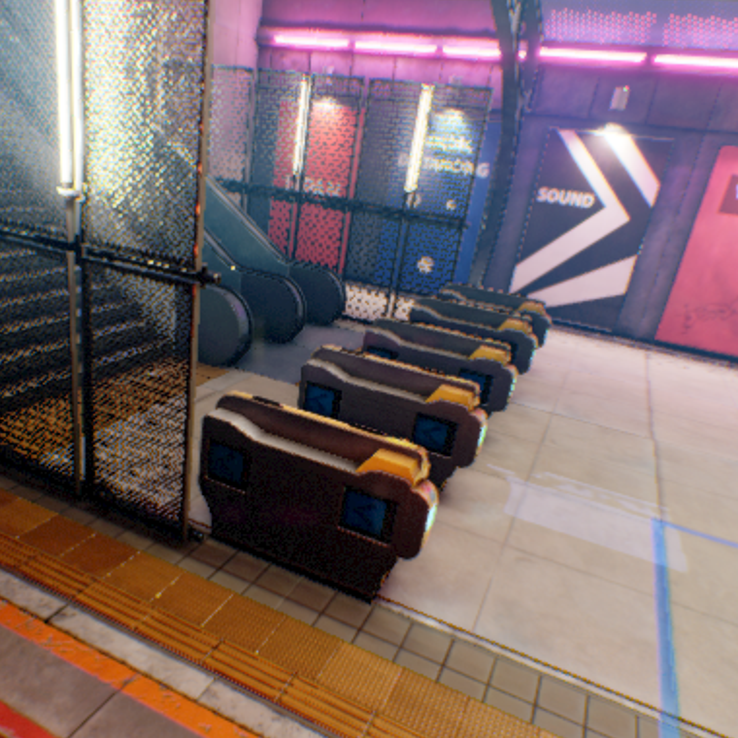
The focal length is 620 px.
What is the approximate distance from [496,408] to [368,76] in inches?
455

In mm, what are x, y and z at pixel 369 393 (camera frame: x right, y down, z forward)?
(-23, 300, 6966)

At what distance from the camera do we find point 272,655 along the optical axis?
4459 mm

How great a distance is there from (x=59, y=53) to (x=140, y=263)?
157 cm

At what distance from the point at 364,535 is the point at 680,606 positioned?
3156 millimetres

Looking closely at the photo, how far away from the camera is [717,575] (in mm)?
6577

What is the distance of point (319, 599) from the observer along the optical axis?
5163 millimetres

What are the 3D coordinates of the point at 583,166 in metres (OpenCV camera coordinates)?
(4.87, -4.62, 15.38)

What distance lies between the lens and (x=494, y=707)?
4392 mm

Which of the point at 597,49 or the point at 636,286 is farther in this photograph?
the point at 636,286

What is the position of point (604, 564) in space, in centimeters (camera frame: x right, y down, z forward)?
(235, 201, 642)

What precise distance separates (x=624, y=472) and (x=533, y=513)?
7.14 ft

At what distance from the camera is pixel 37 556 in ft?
16.4

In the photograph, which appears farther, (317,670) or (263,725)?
(317,670)

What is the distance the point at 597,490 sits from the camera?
26.3 ft

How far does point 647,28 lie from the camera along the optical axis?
14.5 meters

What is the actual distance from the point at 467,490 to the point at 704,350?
10483mm

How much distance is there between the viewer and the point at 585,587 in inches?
235

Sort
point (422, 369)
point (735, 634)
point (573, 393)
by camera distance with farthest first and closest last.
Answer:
point (573, 393), point (422, 369), point (735, 634)

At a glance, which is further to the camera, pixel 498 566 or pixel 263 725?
pixel 498 566

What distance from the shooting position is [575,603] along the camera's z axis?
571cm

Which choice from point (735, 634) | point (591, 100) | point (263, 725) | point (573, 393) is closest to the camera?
point (263, 725)

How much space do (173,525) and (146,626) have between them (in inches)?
45.2
